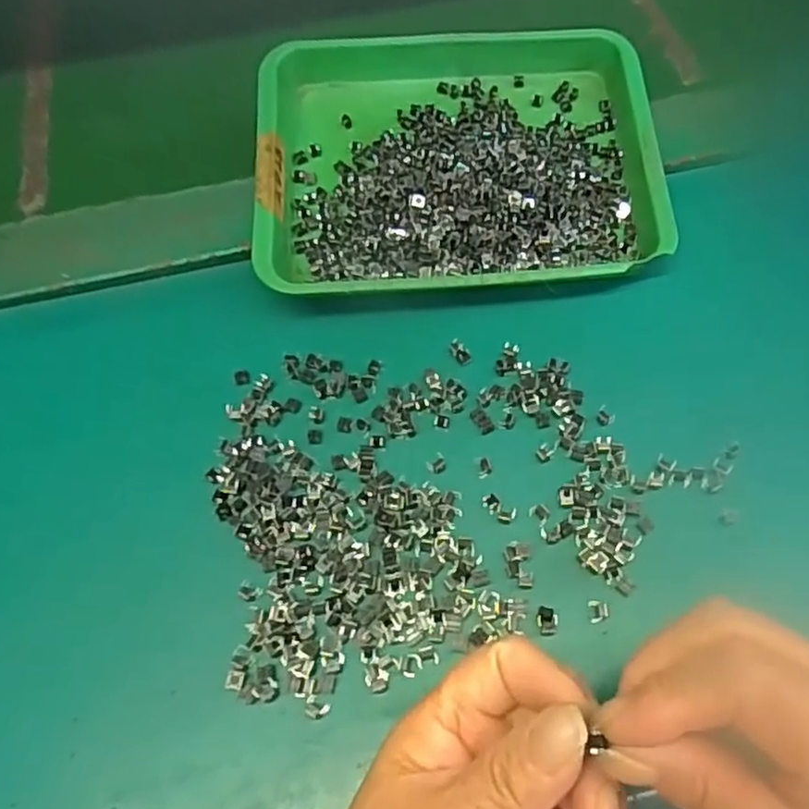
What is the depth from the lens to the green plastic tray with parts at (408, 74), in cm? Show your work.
Opposite edges: (254, 173), (660, 151)
Physical size across the line of sight: about 22.6 cm
Apparent size = sqrt((660 - 254)^2 + (173 - 151)^2) = 407 px
Focal length: about 670 px
Depth = focal length * physical size / apparent size = 670 * 22.6 / 407 = 37.2 cm
